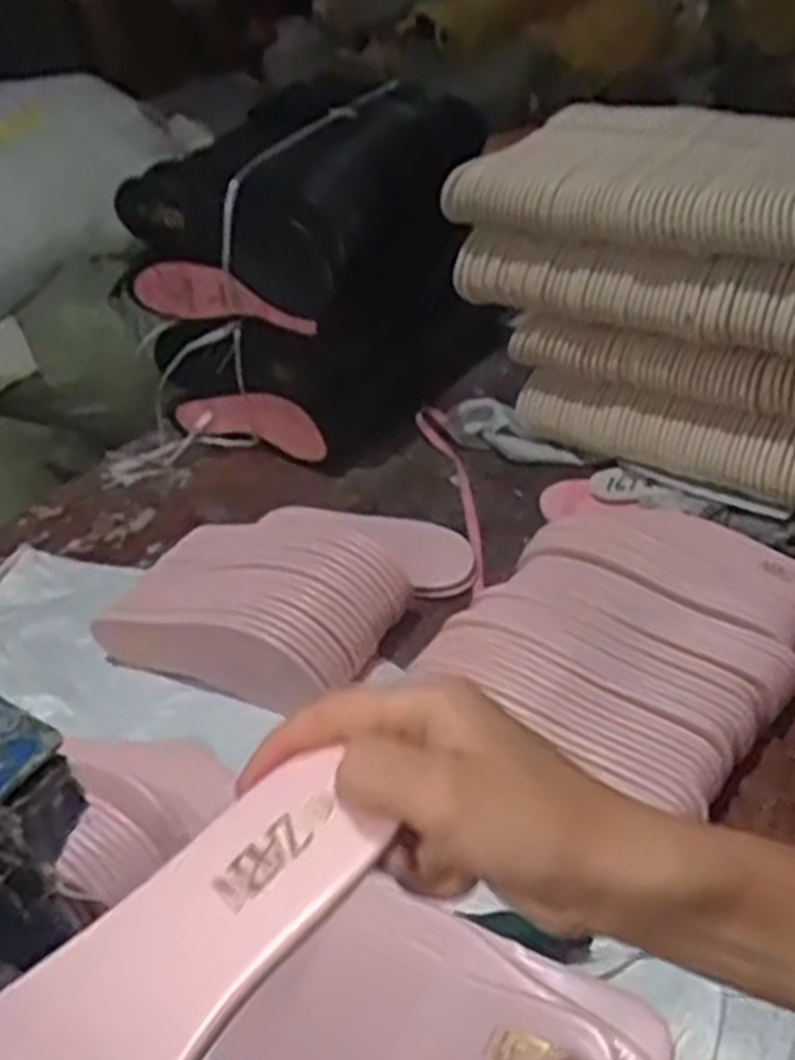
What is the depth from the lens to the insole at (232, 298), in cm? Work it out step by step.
Edges: (134, 298), (314, 321)
Physical size across the line of sight ≈ 17.7 cm
Apparent size = √((314 − 134)² + (321 − 298)²) = 181 px
Focal length ≈ 1020 px
Depth = focal length × physical size ÷ apparent size = 1020 × 17.7 ÷ 181 = 99.7 cm
